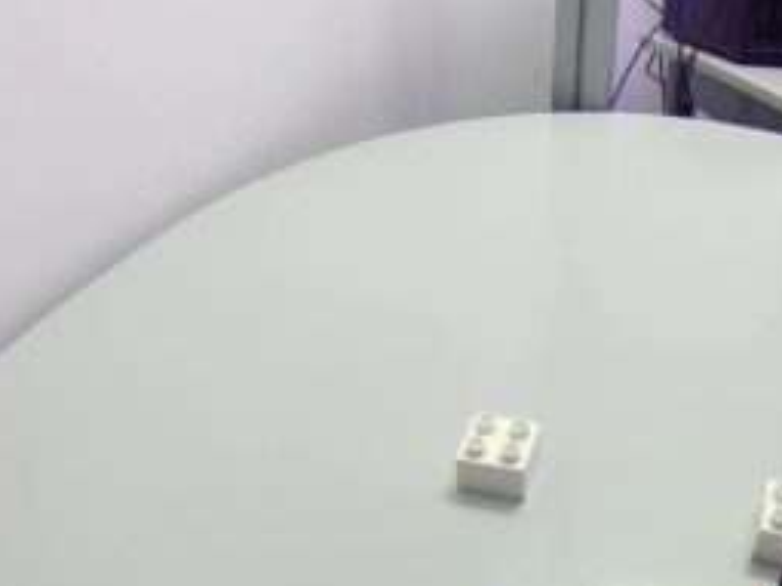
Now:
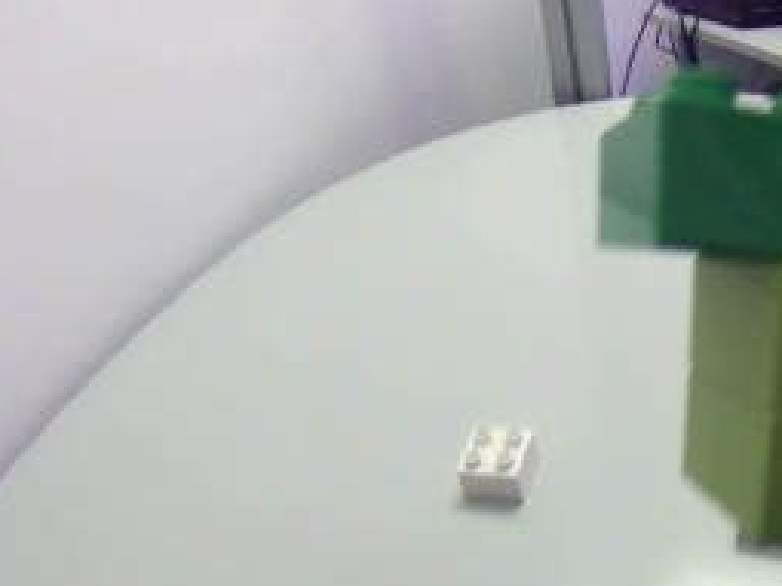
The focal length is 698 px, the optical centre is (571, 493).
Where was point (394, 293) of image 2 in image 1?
[382, 269]
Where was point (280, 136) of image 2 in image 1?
[272, 99]
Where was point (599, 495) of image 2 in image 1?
[606, 501]
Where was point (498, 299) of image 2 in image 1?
[495, 289]
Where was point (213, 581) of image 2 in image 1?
[165, 553]
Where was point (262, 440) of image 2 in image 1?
[229, 404]
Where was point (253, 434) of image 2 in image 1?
[219, 397]
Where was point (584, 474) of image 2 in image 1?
[589, 477]
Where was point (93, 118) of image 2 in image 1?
[91, 43]
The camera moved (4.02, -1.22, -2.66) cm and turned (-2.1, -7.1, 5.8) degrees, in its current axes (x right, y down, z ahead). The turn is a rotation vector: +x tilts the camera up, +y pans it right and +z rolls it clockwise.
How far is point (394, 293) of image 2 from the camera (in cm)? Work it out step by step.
Match in image 1: (382, 269)
Lens distortion: too large to triangulate
Depth ≈ 48.3 cm
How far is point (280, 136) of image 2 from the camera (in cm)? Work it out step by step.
Match in image 1: (272, 99)
Lens distortion: too large to triangulate
Depth ≈ 62.8 cm
